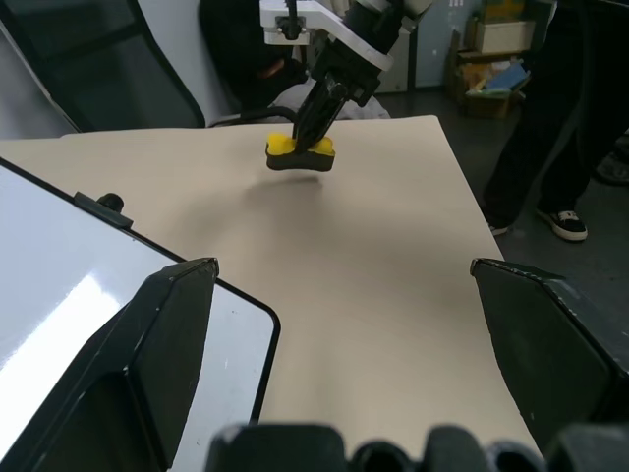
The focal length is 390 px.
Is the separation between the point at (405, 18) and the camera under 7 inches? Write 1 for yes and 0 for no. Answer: 0
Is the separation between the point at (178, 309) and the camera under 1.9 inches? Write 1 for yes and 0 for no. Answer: 0
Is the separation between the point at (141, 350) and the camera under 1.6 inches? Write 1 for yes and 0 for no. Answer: 0
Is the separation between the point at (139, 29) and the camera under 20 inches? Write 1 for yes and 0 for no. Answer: 0
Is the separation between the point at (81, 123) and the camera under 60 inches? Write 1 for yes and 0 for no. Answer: 1
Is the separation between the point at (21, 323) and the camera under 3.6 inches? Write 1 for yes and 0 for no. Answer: 0
